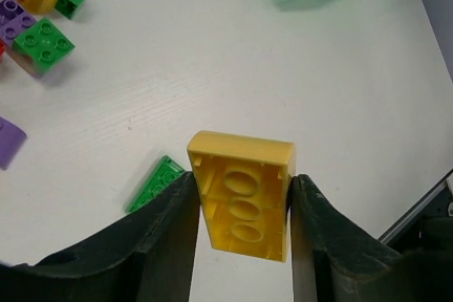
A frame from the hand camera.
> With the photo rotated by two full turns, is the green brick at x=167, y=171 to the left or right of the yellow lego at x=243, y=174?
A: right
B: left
B
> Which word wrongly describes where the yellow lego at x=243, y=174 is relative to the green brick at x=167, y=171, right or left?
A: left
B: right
A
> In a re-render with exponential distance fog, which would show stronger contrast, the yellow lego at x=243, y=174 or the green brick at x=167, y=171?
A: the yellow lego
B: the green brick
A
